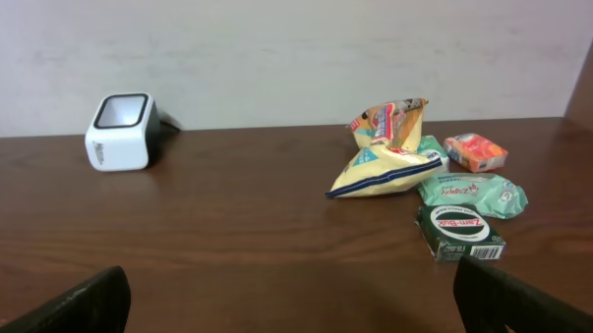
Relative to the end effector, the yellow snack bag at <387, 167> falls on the right.
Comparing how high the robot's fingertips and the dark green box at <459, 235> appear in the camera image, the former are lower.
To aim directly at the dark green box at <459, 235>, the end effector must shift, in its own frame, down.
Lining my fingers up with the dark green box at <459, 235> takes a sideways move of 16.9 cm right.
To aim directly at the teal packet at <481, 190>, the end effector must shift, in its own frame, down.
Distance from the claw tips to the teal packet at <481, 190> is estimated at 36.0 cm.
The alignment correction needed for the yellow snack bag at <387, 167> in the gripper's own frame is 11.7 cm right and 7.4 cm down.
